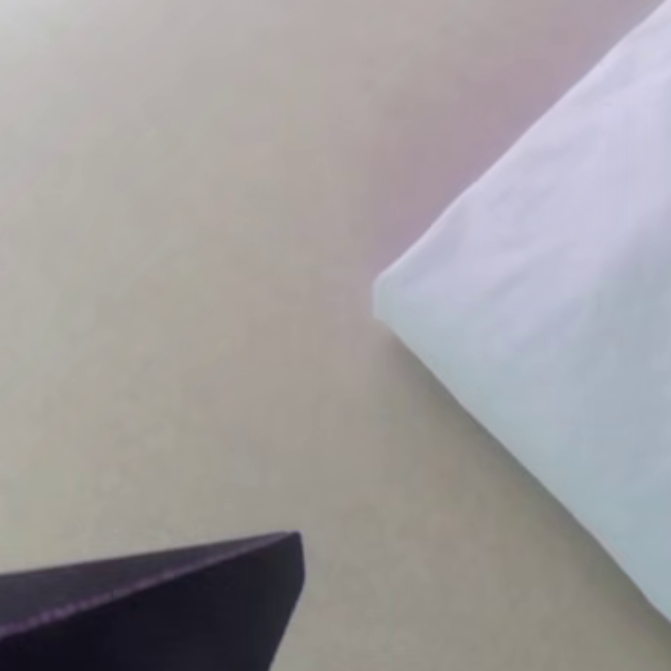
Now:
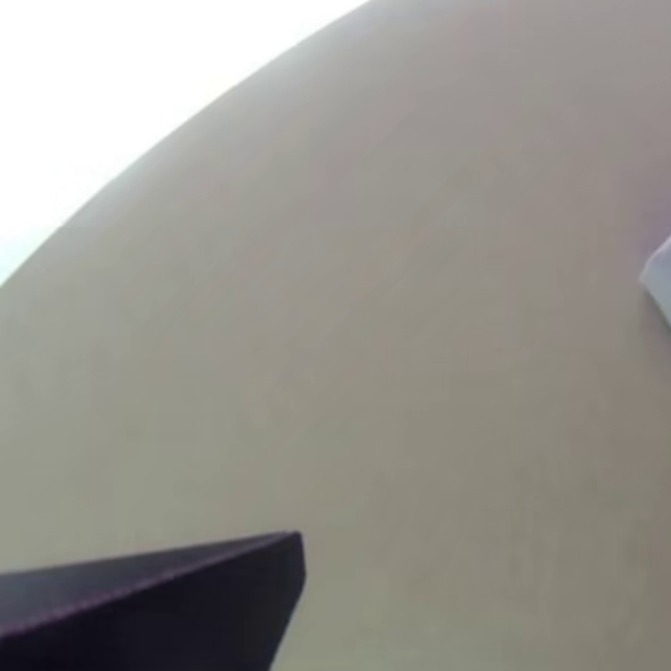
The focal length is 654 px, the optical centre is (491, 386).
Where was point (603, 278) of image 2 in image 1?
[320, 311]
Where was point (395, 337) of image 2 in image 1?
[29, 422]
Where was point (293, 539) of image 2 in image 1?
on the gripper
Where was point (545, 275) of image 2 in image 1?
[232, 311]
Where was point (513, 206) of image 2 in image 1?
[191, 207]
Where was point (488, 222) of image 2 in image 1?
[154, 233]
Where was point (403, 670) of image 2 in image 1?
out of view
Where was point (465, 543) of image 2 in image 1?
out of view
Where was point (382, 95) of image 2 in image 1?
[39, 56]
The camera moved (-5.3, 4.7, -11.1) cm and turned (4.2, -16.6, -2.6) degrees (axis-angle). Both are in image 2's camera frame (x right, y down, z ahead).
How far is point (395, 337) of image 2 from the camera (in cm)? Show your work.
Match in image 1: (29, 422)
Lens distortion: too large to triangulate
Estimated depth: about 33.6 cm
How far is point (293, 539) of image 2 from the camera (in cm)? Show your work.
Match in image 1: it moves with the camera, so can't triangulate
Estimated depth: about 10.5 cm
